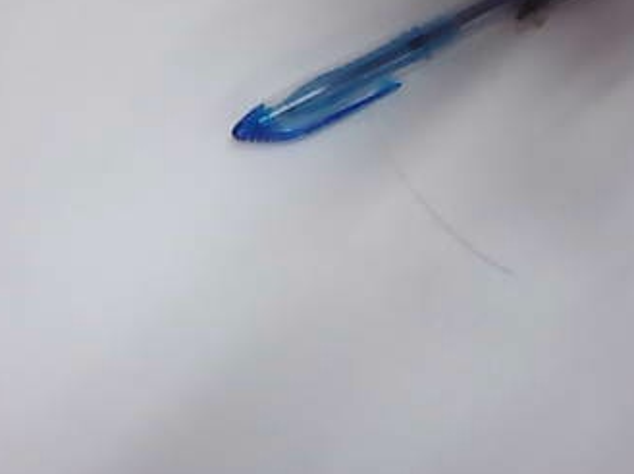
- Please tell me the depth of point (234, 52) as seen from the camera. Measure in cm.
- About 27.3 centimeters.
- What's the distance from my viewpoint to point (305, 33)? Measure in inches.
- Close to 10.8 inches.
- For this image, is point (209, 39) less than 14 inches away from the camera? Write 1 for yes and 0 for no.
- 1
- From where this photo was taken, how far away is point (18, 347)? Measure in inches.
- Approximately 9.9 inches.
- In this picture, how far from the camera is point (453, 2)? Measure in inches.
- I'd say 11.0 inches.
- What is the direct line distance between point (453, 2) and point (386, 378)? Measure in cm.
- ~12.2 centimeters
